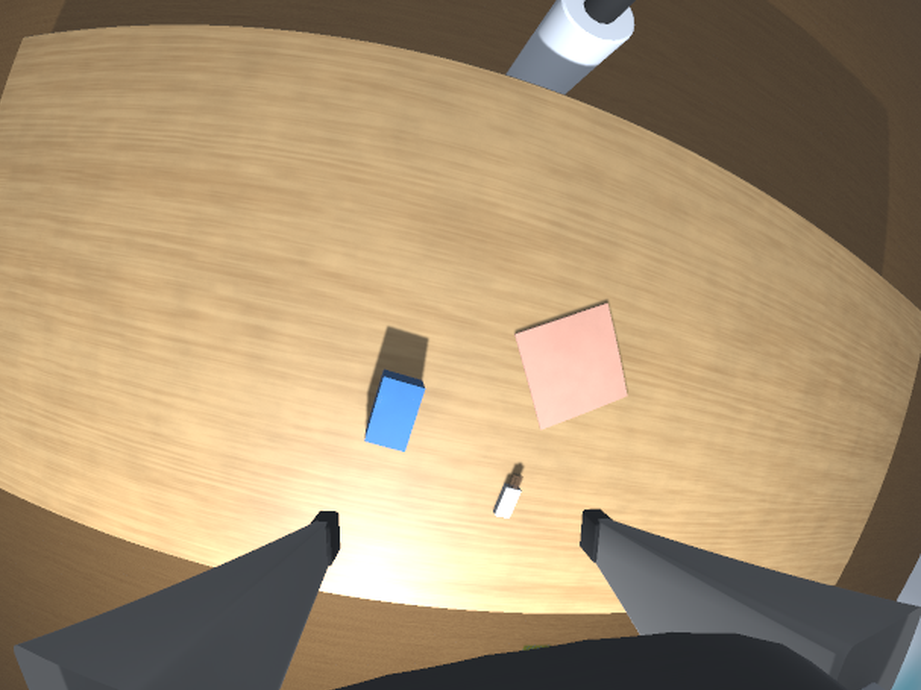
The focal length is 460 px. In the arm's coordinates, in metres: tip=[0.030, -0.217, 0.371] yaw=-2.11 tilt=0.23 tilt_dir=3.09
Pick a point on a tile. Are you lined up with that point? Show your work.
Tile: pixel (572, 364)
Going straight down, the gripper lands at: (409, 359)
Error right in the picture: about 0.169 m
Error up in the picture: about -0.006 m
Picture right, in the arm's axes = (cos(yaw), sin(yaw)) = (cos(-2.11), sin(-2.11)) = (-0.513, -0.858)
Picture up, in the arm's axes = (-sin(yaw), cos(yaw)) = (0.858, -0.513)
Move = error right * picture right + error up * picture up = 0.169 * (-0.513, -0.858) + (-0.006) * (0.858, -0.513) = (-0.092, -0.142) m
Target = tip + move = (0.030, -0.217) + (-0.092, -0.142) = (-0.062, -0.359) m
Distance to move = sqrt((-0.092)^2 + (-0.142)^2) = 0.169 m
Lined up (within 0.02 m)? 0.169 >= 0.02, so no
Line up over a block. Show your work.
Block: pixel (395, 410)
Going straight down, the gripper lands at: (409, 359)
Error right in the picture: about -0.014 m
Error up in the picture: about -0.040 m
Picture right, in the arm's axes = (cos(yaw), sin(yaw)) = (cos(-2.11), sin(-2.11)) = (-0.513, -0.858)
Picture up, in the arm's axes = (-sin(yaw), cos(yaw)) = (0.858, -0.513)
Move = error right * picture right + error up * picture up = -0.014 * (-0.513, -0.858) + (-0.040) * (0.858, -0.513) = (-0.027, 0.033) m
Target = tip + move = (0.030, -0.217) + (-0.027, 0.033) = (0.003, -0.184) m
Distance to move = sqrt((-0.027)^2 + 0.033^2) = 0.043 m
Lined up already (within 0.02 m)? 0.043 >= 0.02, so no
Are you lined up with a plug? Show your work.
Plug: pixel (509, 496)
Going straight down, the gripper lands at: (409, 359)
Error right in the picture: about 0.105 m
Error up in the picture: about -0.149 m
Picture right, in the arm's axes = (cos(yaw), sin(yaw)) = (cos(-2.11), sin(-2.11)) = (-0.513, -0.858)
Picture up, in the arm's axes = (-sin(yaw), cos(yaw)) = (0.858, -0.513)
Move = error right * picture right + error up * picture up = 0.105 * (-0.513, -0.858) + (-0.149) * (0.858, -0.513) = (-0.182, -0.014) m
Target = tip + move = (0.030, -0.217) + (-0.182, -0.014) = (-0.152, -0.231) m
Distance to move = sqrt((-0.182)^2 + (-0.014)^2) = 0.183 m
Lined up (within 0.02 m)? 0.183 >= 0.02, so no
